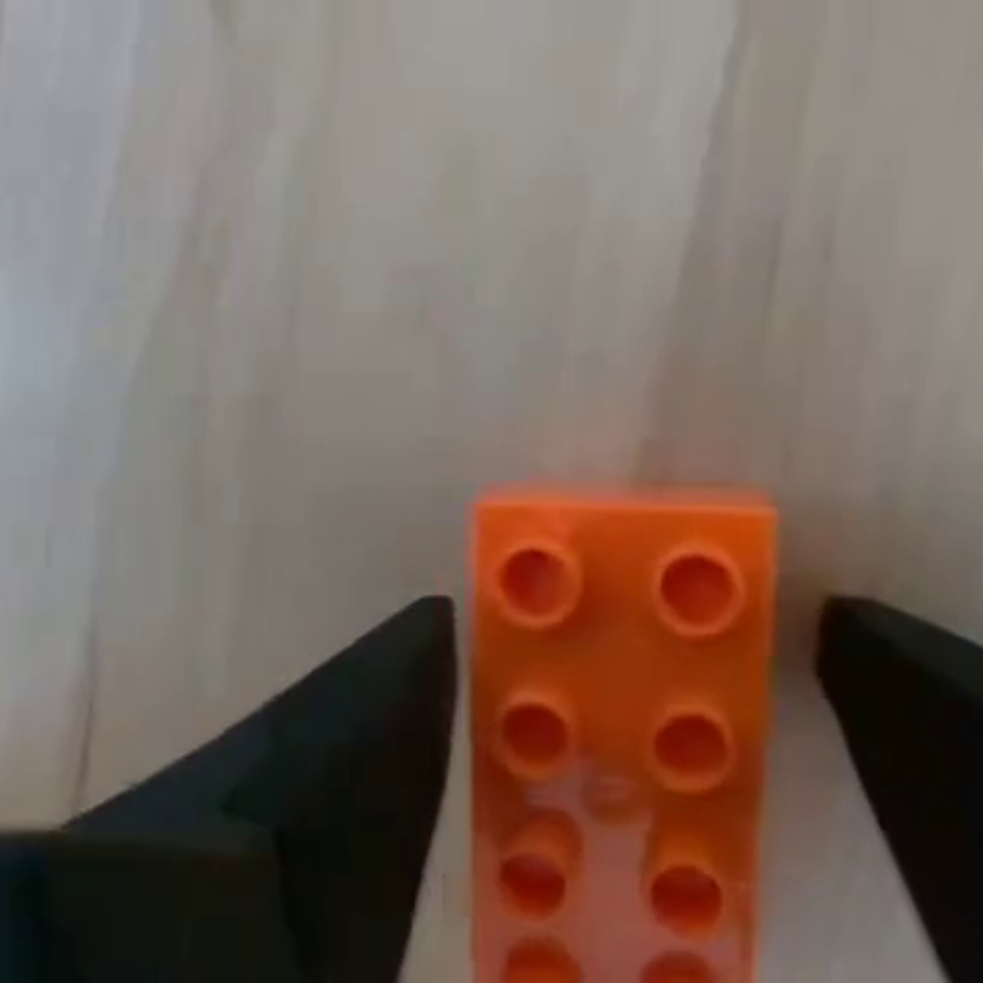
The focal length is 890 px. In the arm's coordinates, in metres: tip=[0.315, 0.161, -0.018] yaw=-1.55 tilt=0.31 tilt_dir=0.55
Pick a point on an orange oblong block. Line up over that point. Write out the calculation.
Orange oblong block: pixel (623, 724)
Spot straight below the gripper: (650, 643)
Offset right in the image ~ -0.001 m
Offset up in the image ~ 0.001 m
Image right, in the arm's axes = (cos(yaw), sin(yaw)) = (cos(-1.55), sin(-1.55)) = (0.021, -1.000)
Image up, in the arm's axes = (-sin(yaw), cos(yaw)) = (1.000, 0.021)
Move = offset right * image right + offset up * image up = -0.001 * (0.021, -1.000) + 0.001 * (1.000, 0.021) = (0.001, 0.001) m
New position = tip + move = (0.315, 0.161) + (0.001, 0.001) = (0.316, 0.162) m
Distance to move = sqrt(0.001**2 + 0.001**2) = 0.001 m
Lined up already (within 0.02 m)? 0.001 < 0.02, so yes
